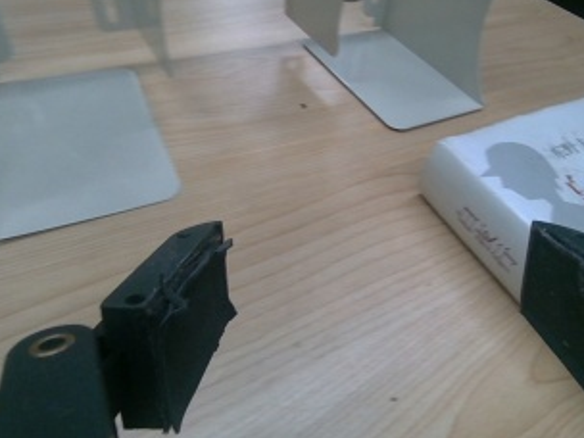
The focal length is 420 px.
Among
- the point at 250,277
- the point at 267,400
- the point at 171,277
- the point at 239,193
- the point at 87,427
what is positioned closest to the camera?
the point at 87,427

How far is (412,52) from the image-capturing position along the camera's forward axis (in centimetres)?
34.3

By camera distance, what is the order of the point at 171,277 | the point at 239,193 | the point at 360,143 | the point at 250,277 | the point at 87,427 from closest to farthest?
the point at 87,427, the point at 171,277, the point at 250,277, the point at 239,193, the point at 360,143

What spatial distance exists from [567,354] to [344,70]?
28.1 cm

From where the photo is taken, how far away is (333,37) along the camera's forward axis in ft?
0.929

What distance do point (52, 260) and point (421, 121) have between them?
9.11 inches

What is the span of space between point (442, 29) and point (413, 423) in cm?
27.8

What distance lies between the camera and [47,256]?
19.6 cm

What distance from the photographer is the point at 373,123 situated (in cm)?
28.0

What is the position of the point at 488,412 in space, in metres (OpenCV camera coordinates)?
(0.079, 0.077, 0.159)

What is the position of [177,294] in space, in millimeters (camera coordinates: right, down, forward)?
(-20, 13, 74)

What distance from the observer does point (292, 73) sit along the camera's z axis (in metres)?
0.314

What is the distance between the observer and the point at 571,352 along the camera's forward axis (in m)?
0.074

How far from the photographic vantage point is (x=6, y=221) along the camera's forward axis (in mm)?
205

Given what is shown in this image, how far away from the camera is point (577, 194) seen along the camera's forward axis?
7.38 inches

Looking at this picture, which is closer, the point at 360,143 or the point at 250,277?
the point at 250,277

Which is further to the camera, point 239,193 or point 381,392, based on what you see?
point 239,193

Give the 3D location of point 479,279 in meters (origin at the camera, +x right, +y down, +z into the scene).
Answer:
(0.094, 0.030, 0.201)

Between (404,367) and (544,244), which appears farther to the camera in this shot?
(404,367)

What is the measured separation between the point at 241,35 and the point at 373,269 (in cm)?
24.1

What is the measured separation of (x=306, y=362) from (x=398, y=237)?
0.084 meters

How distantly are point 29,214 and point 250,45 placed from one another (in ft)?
0.685

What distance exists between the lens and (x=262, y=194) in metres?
0.230
